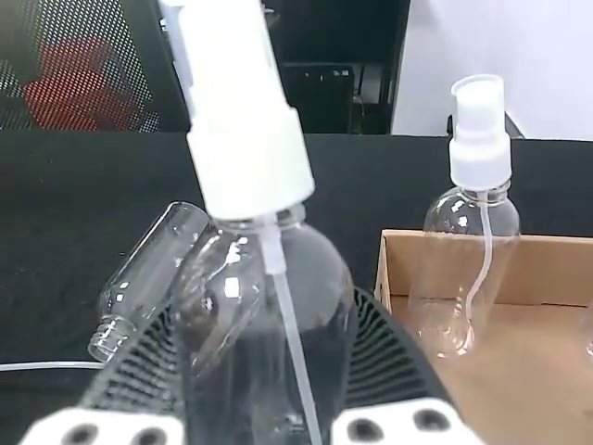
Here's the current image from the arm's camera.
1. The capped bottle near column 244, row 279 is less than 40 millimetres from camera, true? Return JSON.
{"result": false}
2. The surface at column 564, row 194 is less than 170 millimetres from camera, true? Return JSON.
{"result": false}
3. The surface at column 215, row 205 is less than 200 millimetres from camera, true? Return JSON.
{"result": true}
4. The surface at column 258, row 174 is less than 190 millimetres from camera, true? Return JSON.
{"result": true}
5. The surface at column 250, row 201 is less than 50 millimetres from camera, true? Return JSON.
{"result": false}
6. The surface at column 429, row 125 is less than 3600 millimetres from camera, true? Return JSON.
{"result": true}
